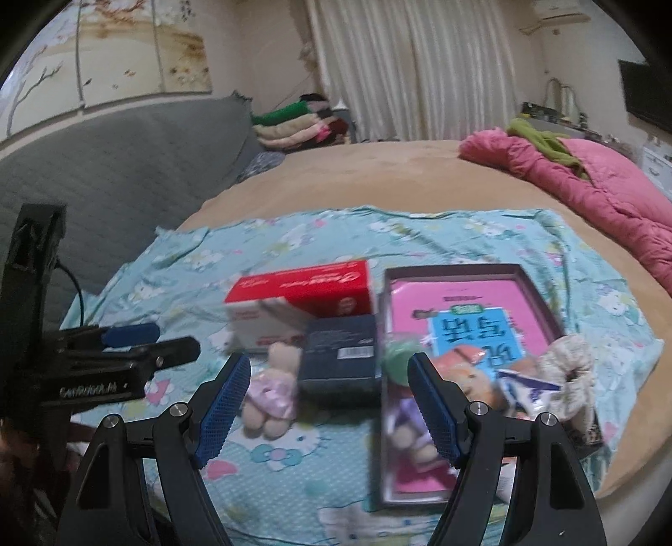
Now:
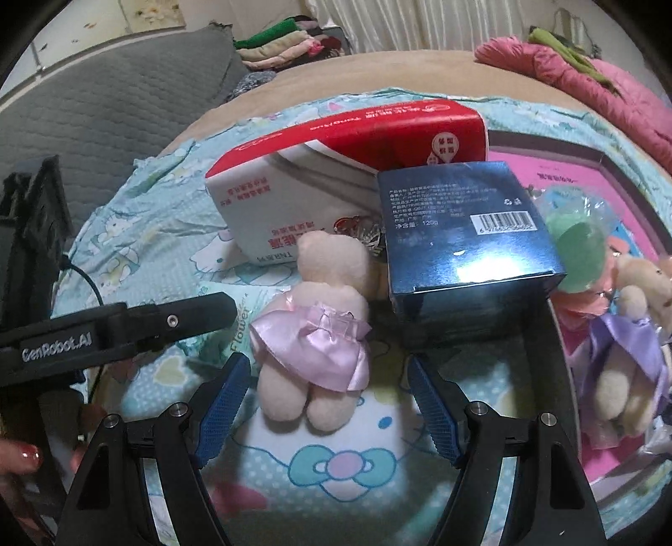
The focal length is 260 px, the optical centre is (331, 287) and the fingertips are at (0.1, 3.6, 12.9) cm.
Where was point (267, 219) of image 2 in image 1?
[256, 331]
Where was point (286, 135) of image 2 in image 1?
[269, 284]
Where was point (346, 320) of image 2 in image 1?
[285, 387]
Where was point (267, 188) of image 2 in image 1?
[256, 317]
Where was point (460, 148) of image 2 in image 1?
[356, 304]
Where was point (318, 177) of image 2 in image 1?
[283, 316]
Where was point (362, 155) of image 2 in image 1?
[304, 307]
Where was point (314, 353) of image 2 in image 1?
[268, 400]
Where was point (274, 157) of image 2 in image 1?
[260, 302]
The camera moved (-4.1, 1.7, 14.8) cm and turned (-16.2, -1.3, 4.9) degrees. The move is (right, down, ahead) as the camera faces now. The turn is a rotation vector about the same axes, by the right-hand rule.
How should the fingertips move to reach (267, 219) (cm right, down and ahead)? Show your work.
Match in image 1: (256, 331)
Lens distortion: too large to triangulate
Estimated depth ~ 16.1 cm
Right of the camera ~ -4.2 cm
Down from the camera ~ -4.4 cm
From the fingertips = (right, down, depth) - fingertips = (-4.2, -4.4, 16.1) - (0.1, 3.6, 12.9) = (-4.3, -8.0, 3.2) cm
Would the fingertips close on that exact spot? no
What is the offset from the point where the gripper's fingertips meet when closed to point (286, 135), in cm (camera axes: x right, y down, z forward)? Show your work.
Match in image 1: (269, 284)
Lens distortion: too large to triangulate
Estimated depth ~ 14.6 cm
Right of the camera ~ -2.9 cm
Down from the camera ~ -9.9 cm
From the fingertips = (right, down, depth) - fingertips = (-2.9, -9.9, 14.6) - (0.1, 3.6, 12.9) = (-3.0, -13.5, 1.7) cm
Would the fingertips close on that exact spot? no
